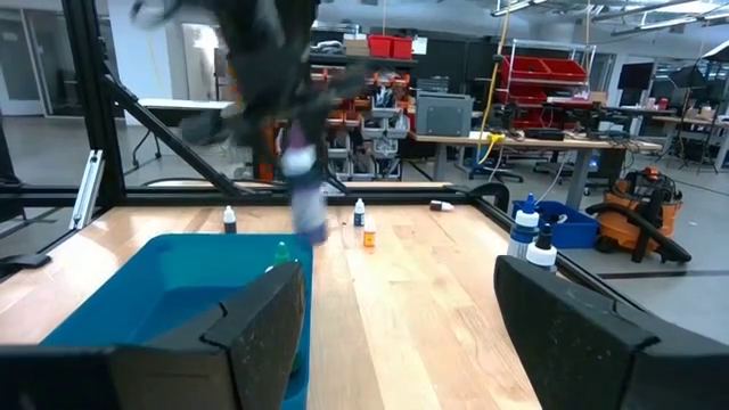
> In this picture, how far from the camera is the spot at x=464, y=66?
A) 395cm B) 641cm C) 243cm
A
> What is the distance between the spot at x=272, y=294 and the spot at x=464, y=66, measured point to point?
A) 84cm B) 250cm C) 145cm D) 430cm
D
> between the spot at x=272, y=294 and the spot at x=518, y=68 which is further from camera
A) the spot at x=272, y=294 B) the spot at x=518, y=68
B
> what depth is the spot at x=493, y=223 at
A) 34cm B) 71cm
B
> Give the depth of the spot at x=163, y=275 relative to the camera.
A) 15cm B) 26cm C) 43cm D) 72cm
C
> Camera distance of the spot at x=701, y=204?
A) 1605cm B) 405cm C) 1014cm D) 641cm
B
